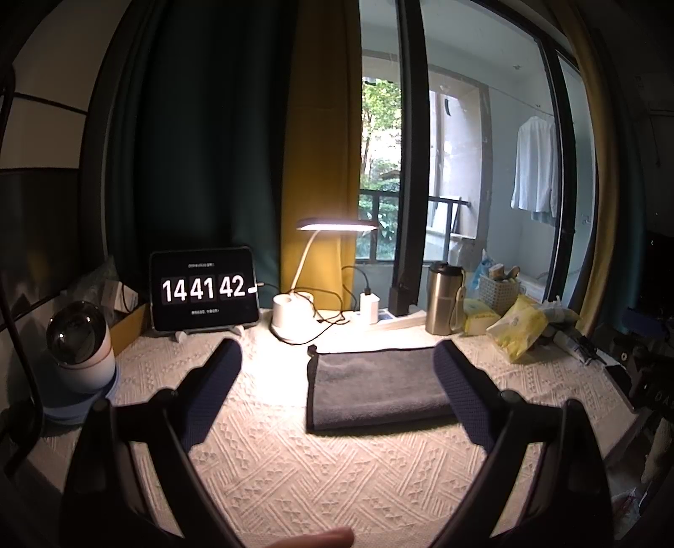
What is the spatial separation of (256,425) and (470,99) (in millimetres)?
2960

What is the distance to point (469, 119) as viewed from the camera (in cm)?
204.6

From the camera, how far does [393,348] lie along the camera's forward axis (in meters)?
0.488

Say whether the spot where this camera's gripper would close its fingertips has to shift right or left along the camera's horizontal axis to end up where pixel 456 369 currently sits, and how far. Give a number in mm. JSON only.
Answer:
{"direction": "right", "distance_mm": 46}

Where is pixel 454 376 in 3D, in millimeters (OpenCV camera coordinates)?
(46, 40, 87)

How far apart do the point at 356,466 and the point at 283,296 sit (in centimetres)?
39.5

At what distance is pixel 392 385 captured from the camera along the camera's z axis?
1.238 ft

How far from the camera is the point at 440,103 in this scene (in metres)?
2.149

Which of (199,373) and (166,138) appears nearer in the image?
(199,373)

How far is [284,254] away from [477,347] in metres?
0.483

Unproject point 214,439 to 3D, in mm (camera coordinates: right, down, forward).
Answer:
(-153, 210, 249)

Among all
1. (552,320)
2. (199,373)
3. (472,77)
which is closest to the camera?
(199,373)

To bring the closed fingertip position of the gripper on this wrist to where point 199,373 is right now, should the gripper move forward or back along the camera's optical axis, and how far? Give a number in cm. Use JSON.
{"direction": "back", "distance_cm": 5.0}

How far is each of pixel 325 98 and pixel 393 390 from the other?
569mm

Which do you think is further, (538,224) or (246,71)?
(538,224)

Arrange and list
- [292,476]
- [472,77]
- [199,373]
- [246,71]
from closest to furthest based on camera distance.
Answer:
[199,373] < [292,476] < [246,71] < [472,77]

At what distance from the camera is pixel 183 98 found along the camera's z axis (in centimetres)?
41.3

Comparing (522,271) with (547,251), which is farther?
(522,271)

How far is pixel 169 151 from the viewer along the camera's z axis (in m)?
0.450

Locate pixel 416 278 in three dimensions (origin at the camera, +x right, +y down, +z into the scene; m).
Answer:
(0.244, 0.019, 0.756)

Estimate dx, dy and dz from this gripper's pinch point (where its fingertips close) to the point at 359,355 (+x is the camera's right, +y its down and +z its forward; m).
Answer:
(0.045, 0.120, 0.335)

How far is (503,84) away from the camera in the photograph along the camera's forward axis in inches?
64.81

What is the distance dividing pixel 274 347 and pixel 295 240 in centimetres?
23.3

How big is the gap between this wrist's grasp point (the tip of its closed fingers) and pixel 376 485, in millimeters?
219

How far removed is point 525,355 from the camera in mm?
431

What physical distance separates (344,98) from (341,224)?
29.8cm

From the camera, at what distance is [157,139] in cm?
43.2
